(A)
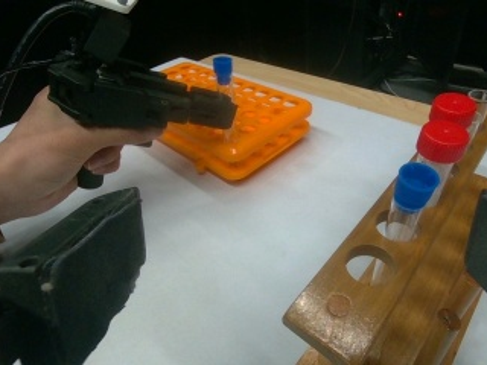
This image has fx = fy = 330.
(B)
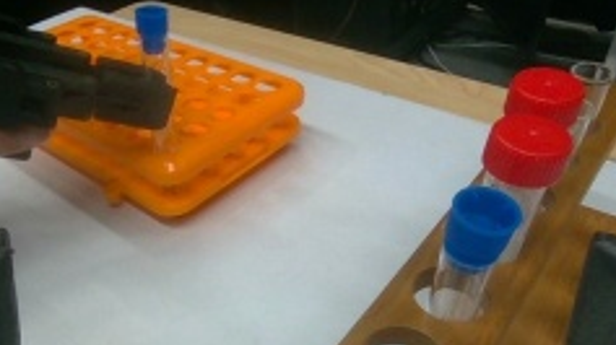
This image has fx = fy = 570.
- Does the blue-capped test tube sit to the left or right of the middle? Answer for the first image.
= right
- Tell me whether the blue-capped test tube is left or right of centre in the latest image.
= right
